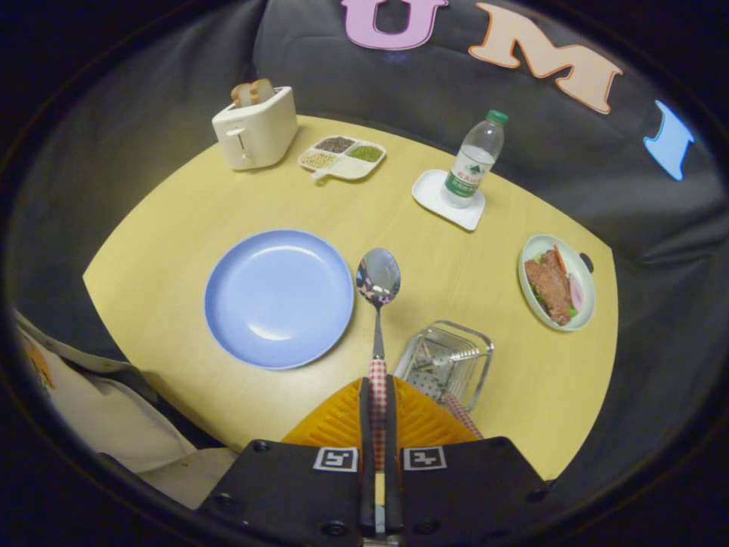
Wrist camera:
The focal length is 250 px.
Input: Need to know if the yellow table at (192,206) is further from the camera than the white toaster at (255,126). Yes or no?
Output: yes
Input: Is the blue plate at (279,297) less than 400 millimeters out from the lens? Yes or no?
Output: yes
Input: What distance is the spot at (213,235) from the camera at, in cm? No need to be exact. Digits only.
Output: 38
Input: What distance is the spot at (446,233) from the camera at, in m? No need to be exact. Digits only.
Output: 0.40
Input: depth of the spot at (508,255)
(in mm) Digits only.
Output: 387
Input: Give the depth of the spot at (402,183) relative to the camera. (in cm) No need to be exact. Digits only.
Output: 45
